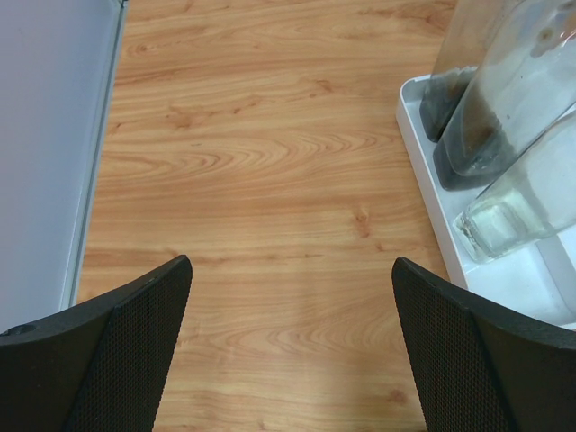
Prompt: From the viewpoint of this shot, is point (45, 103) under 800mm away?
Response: Yes.

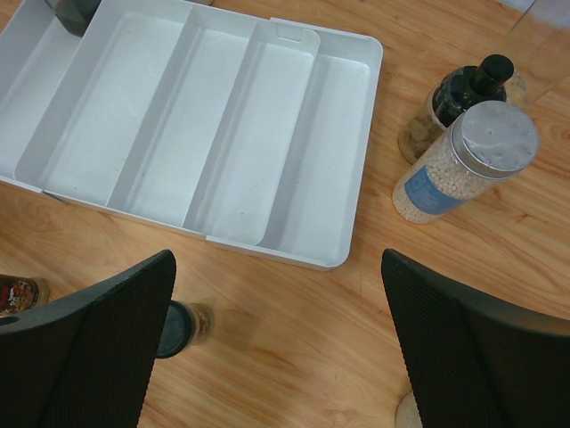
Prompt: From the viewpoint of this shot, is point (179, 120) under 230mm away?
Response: No.

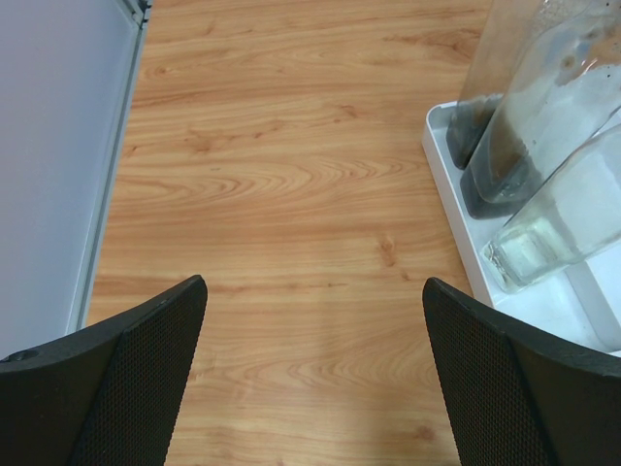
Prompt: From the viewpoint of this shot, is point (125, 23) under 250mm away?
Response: No.

